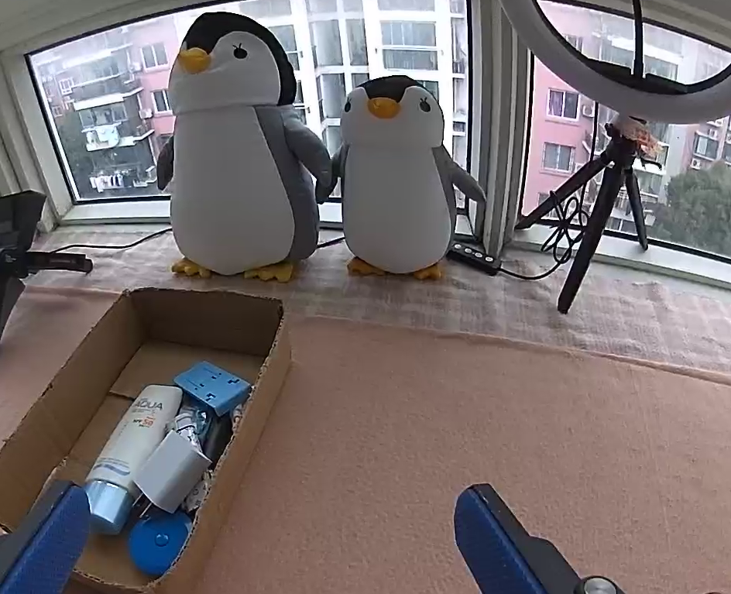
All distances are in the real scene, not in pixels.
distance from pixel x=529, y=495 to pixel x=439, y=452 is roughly 3 inches
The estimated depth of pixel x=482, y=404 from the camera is 15 inches.
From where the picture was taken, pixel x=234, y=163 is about 19 inches away.
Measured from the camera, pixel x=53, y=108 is 24 inches away.
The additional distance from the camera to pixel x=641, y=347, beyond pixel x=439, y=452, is 4 inches.
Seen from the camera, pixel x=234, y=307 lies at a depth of 16 inches.
